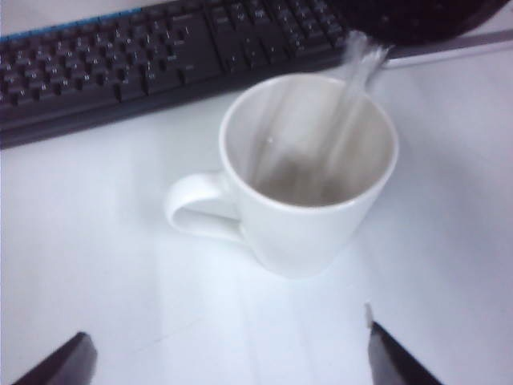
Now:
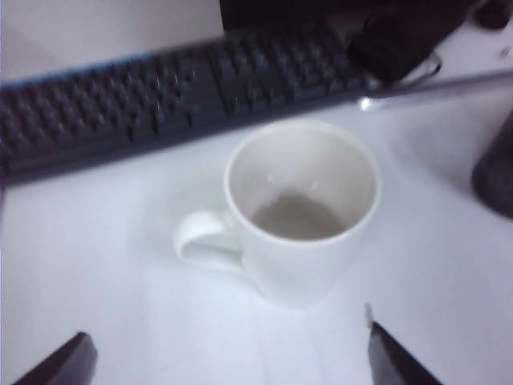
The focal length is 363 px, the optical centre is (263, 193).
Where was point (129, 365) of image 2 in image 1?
[120, 338]
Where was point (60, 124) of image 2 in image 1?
[42, 84]
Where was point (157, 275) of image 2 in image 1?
[149, 245]
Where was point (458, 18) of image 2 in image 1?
out of view
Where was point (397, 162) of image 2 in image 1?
[405, 127]
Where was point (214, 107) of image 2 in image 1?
[209, 66]
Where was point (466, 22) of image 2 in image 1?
out of view
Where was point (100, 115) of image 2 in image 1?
[86, 75]
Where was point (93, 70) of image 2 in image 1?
[78, 27]
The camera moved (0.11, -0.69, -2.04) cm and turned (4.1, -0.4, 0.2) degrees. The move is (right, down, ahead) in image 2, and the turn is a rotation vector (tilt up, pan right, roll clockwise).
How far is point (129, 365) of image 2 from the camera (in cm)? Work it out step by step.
Same point in image 1: (120, 338)
Lens distortion: small
Corrected for the turn = (120, 338) rotated by (-4.1, 0.4, -0.2) degrees = (119, 369)
Disparity in x = 119 − 129 = -10 px
Pixels from centre = 119 − 263 = -144 px
Depth = (focal length × move right − pixels from centre × move ahead) ÷ disparity = (363 × 0.11 − (-144) × (-2.04)) ÷ (-10) = (39.93 − 293.76) ÷ (-10) = -253.83 ÷ (-10) = 25.4 cm
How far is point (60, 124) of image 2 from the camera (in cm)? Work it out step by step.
Same point in image 1: (42, 84)
Lens distortion: small
Corrected for the turn = (42, 84) rotated by (-4.1, 0.4, -0.2) degrees = (49, 113)
Disparity in x = 49 − 60 = -11 px
Pixels from centre = 49 − 263 = -214 px
Depth = (focal length × move right − pixels from centre × move ahead) ÷ disparity = (363 × 0.11 − (-214) × (-2.04)) ÷ (-11) = (39.93 − 436.56) ÷ (-11) = -396.63 ÷ (-11) = 36.1 cm
